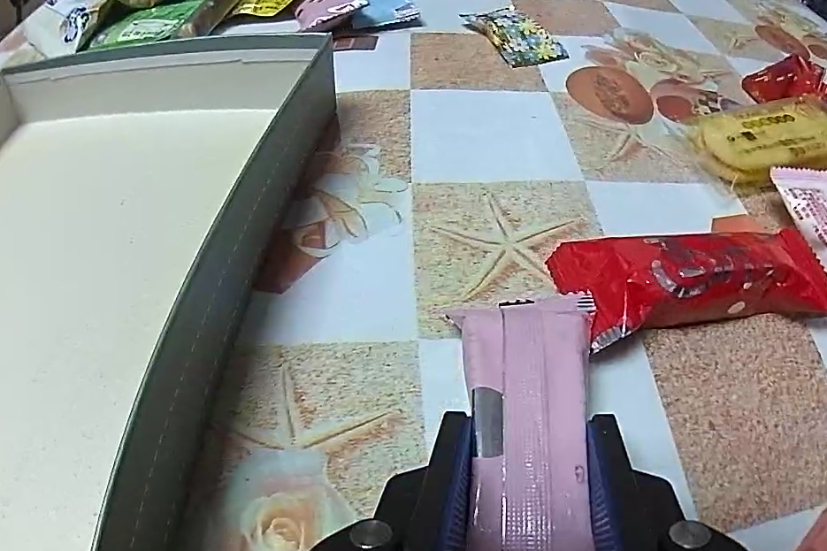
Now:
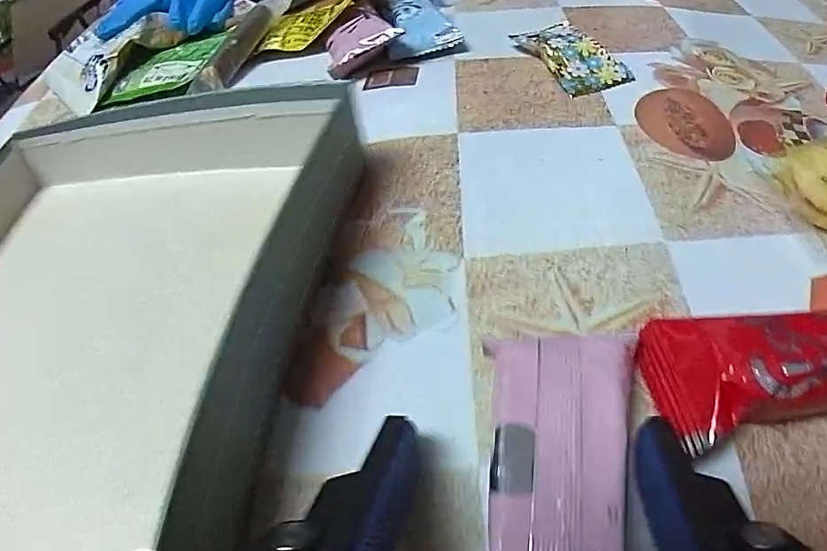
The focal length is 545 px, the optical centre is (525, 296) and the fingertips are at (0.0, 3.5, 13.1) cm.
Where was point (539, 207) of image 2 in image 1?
[477, 149]
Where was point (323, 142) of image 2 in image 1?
[301, 86]
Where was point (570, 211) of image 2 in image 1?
[503, 154]
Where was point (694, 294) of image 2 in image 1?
[607, 220]
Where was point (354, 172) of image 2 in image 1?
[324, 113]
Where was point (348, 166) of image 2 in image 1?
[321, 107]
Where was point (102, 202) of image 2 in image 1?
[84, 135]
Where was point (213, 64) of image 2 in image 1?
[191, 22]
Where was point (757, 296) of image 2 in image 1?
[663, 227]
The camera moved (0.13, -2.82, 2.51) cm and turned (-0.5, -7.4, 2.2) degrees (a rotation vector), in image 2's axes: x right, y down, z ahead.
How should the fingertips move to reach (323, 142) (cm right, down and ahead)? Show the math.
Match in image 1: (301, 86)
Lens distortion: too large to triangulate
Depth ≈ 14.5 cm
Right of the camera ≈ -5.8 cm
Down from the camera ≈ -4.4 cm
Offset = (right, down, depth) − fingertips = (-5.8, -4.4, 14.5) − (0.0, 3.5, 13.1) = (-5.8, -7.9, 1.4) cm
Would the fingertips close on that exact spot? no
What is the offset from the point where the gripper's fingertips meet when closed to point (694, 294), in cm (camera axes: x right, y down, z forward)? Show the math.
Match in image 1: (607, 220)
Lens distortion: small
Corrected for the turn = (607, 220) rotated by (0.5, 7.4, -2.2) degrees = (678, 208)
Parallax in y = 208 − 294 = -86 px
Pixels from centre = 208 − 296 = -88 px
Depth = (focal length × move down − pixels from centre × move ahead) ÷ parallax = (545 × (-2.82) − (-88) × 2.51) ÷ (-86) = (-1536.9 − (-220.88)) ÷ (-86) = -1316.02 ÷ (-86) = 15.3 cm
Right of the camera ≈ 4.9 cm
Down from the camera ≈ -0.1 cm
Offset = (right, down, depth) − fingertips = (4.9, -0.1, 15.3) − (0.0, 3.5, 13.1) = (4.9, -3.6, 2.2) cm
Would the fingertips close on that exact spot? no
